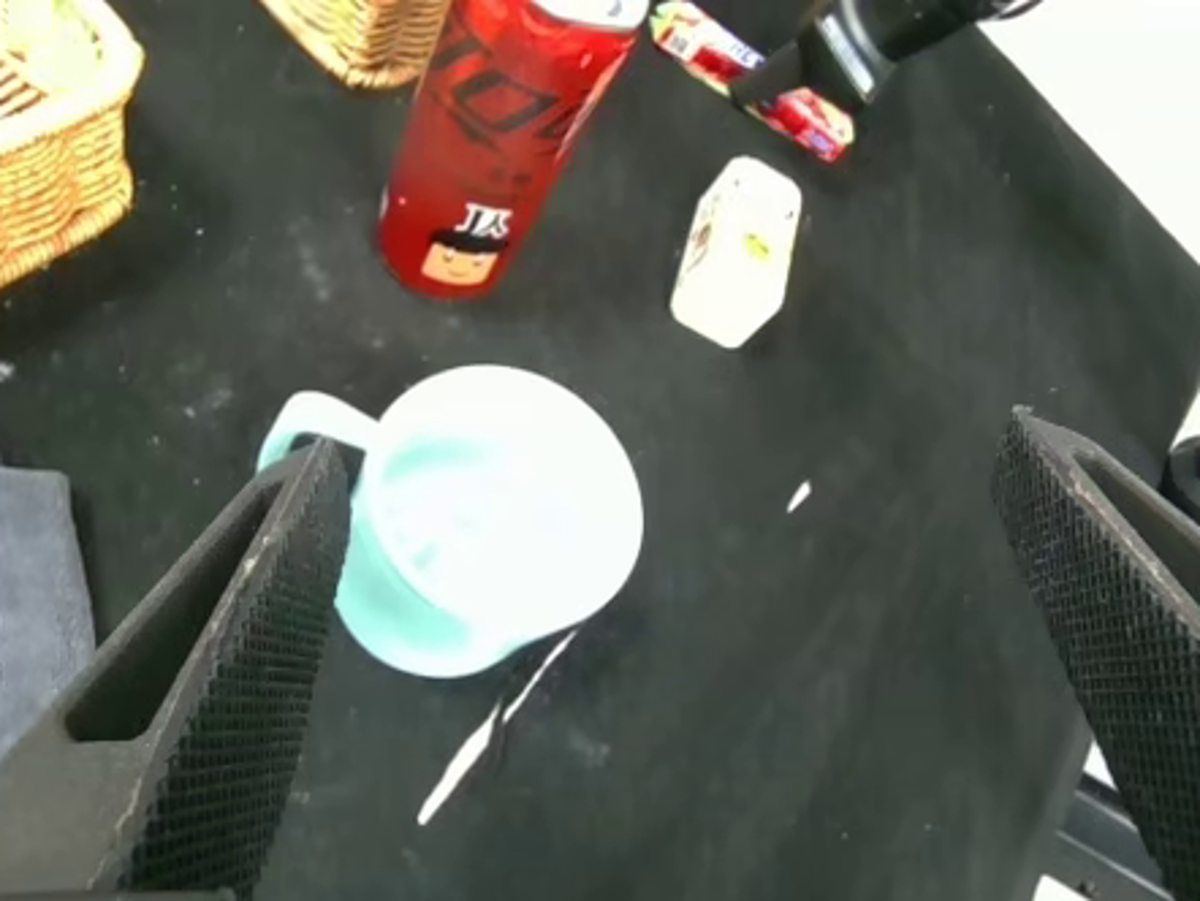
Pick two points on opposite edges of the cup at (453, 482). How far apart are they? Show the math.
Physical size ≈ 7.6 cm
Edge pixels: (408, 391), (531, 638)
Apparent size = √((531 - 408)² + (638 - 391)²) = 276 px
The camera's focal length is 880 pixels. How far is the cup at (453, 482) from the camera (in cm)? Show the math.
Distance = focal length · physical size / apparent size = 880 · 7.6 / 276 = 24.2 cm
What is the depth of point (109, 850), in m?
0.067
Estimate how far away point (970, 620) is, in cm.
43.7
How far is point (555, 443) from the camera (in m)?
0.256
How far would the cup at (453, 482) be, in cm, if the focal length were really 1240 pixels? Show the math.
Distance = focal length · physical size / apparent size = 1240 · 7.6 / 276 = 34.1 cm
